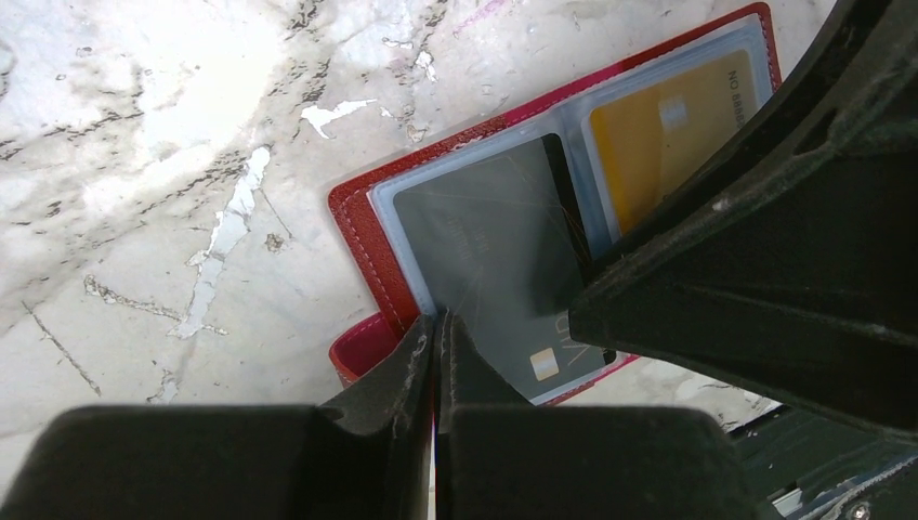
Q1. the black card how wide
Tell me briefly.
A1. 5.4 centimetres, roughly.

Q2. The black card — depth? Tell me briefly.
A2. Depth: 14.8 centimetres.

